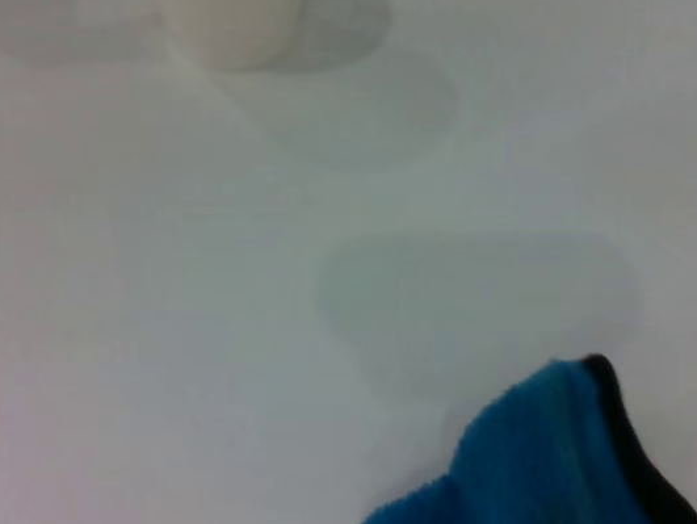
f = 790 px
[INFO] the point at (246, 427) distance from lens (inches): 9
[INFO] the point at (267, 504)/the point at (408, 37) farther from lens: point at (408, 37)
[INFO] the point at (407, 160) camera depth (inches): 12
